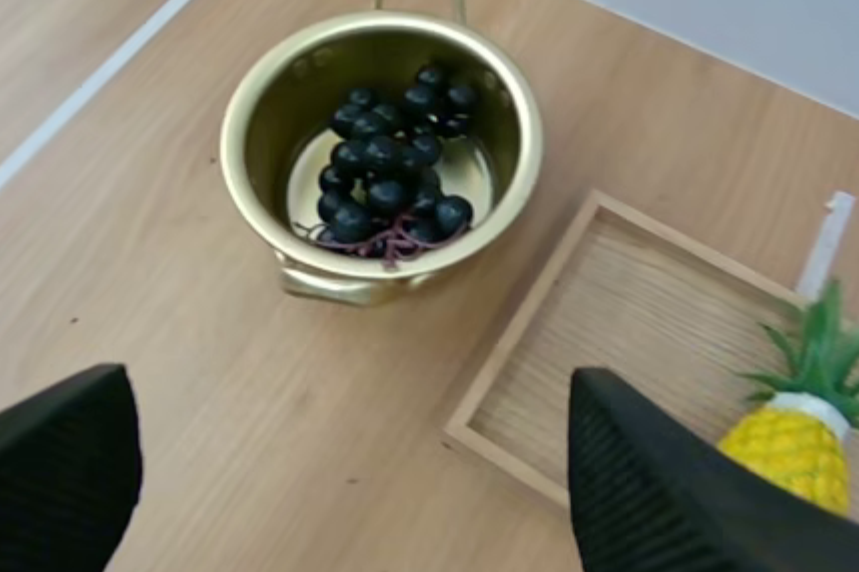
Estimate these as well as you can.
[request] Give your best guess for how wide the round gold metal pot located at 277,139 is.
[reply] 16.3 centimeters
[request] For this image, determine the depth of the yellow pineapple located at 787,443.
[reply] 32.8 centimeters
